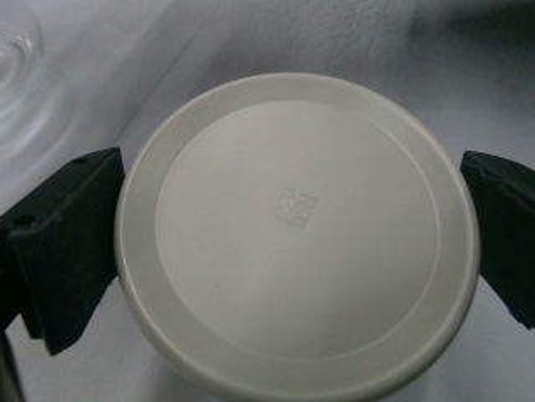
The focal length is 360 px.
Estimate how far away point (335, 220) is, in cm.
8.0
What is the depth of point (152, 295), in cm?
7.4
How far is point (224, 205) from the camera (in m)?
0.082
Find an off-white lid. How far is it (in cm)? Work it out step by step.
Pixel: (298, 238)
Edge pixels: (116, 237), (477, 237)
Size in pixels = 477 − 116 = 361 px
Physical size ≈ 7.7 cm
Depth = focal length × physical size / size in pixels = 360 × 7.7 / 361 = 7.7 cm
